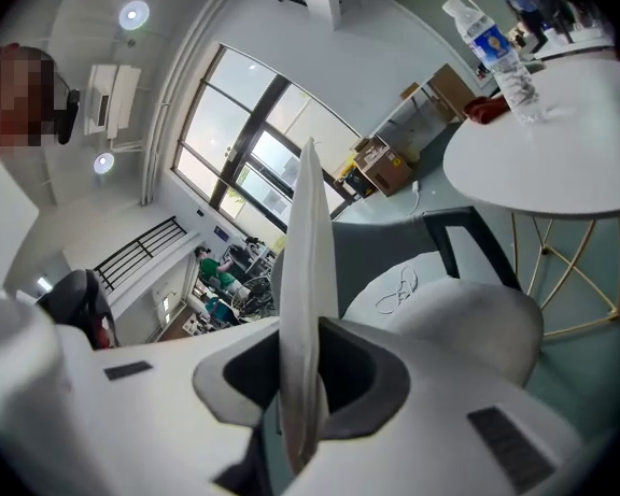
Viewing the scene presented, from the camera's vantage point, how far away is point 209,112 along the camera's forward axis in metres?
2.480

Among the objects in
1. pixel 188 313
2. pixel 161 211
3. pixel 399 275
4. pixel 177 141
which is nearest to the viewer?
pixel 399 275

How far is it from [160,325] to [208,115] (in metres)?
7.110

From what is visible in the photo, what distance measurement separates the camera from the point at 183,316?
5.309 meters

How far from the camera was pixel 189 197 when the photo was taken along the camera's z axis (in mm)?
3324

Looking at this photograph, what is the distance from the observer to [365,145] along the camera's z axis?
6.601 feet

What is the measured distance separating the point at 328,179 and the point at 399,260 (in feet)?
9.243

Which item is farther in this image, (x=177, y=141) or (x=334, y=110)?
(x=177, y=141)

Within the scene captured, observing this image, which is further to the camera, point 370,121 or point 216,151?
point 216,151

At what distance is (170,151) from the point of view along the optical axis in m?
2.838

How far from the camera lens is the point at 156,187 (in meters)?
3.337

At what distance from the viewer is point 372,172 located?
1845 millimetres

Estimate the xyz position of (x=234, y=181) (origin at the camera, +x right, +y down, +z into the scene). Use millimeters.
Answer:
(-1700, -1495, 3244)

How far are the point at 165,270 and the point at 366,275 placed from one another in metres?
4.346

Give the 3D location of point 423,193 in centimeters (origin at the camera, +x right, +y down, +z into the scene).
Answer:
(111.8, -52.4, 136.5)

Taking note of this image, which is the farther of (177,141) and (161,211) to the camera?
(161,211)

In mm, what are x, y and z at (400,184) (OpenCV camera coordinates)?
(1168, -797, 1840)

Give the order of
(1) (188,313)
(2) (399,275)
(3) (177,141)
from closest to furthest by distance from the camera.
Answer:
(2) (399,275) → (3) (177,141) → (1) (188,313)

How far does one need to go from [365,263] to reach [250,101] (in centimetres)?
363.4

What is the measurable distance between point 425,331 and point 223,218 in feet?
13.900

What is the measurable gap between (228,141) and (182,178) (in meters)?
1.793

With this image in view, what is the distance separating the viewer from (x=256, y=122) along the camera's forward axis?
2477 millimetres

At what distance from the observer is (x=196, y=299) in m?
5.501
